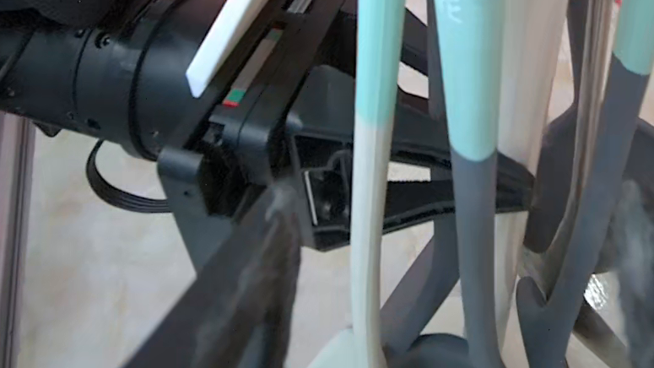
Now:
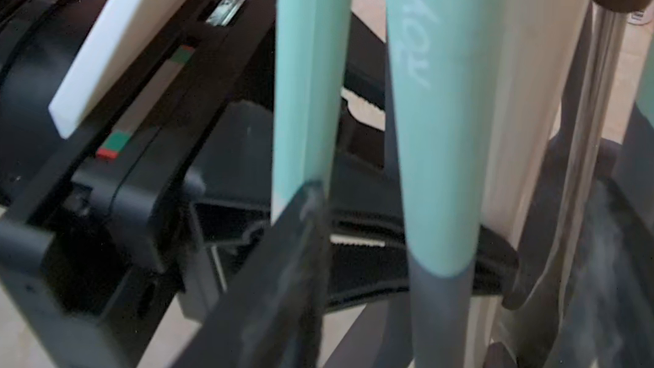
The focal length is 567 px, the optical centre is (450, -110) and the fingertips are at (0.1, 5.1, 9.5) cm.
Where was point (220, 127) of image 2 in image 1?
[308, 84]
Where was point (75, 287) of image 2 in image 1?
[215, 196]
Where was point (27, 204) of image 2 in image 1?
[181, 137]
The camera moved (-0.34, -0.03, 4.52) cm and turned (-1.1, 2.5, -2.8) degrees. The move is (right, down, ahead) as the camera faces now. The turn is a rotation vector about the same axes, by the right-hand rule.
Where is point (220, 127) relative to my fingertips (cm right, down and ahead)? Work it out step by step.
Same point in image 1: (308, 84)
Lens distortion: small
Corrected for the turn = (308, 84) rotated by (1.1, -2.5, 2.8) degrees = (273, 66)
Disparity in y = 66 - 127 = -61 px
Pixels from centre = 66 - (-110) = 176 px
Depth = (focal length · move down - pixels from centre · move ahead) / disparity = (567 · (-0.03) - 176 · 4.52) / (-61) = (-17.01 - 795.52) / (-61) = -812.53 / (-61) = 13.3 cm
Right of the camera ≈ -5.4 cm
Down from the camera ≈ 5.2 cm
From the fingertips = (right, down, depth) - fingertips = (-5.4, 5.2, 13.3) - (0.1, 5.1, 9.5) = (-5.5, 0.1, 3.8) cm
Between the fingers? no
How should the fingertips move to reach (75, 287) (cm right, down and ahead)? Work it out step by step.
Same point in image 1: (215, 196)
Lens distortion: small
Corrected for the turn = (215, 196) rotated by (1.1, -2.5, 2.8) degrees = (173, 175)
Disparity in y = 175 - 287 = -112 px
Pixels from centre = 175 - (-110) = 285 px
Depth = (focal length · move down - pixels from centre · move ahead) / disparity = (567 · (-0.03) - 285 · 4.52) / (-112) = (-17.01 - 1288.2) / (-112) = -1305.21 / (-112) = 11.7 cm
Right of the camera ≈ -7.8 cm
Down from the camera ≈ 7.7 cm
From the fingertips = (right, down, depth) - fingertips = (-7.8, 7.7, 11.7) - (0.1, 5.1, 9.5) = (-7.9, 2.6, 2.2) cm
Between the fingers? no
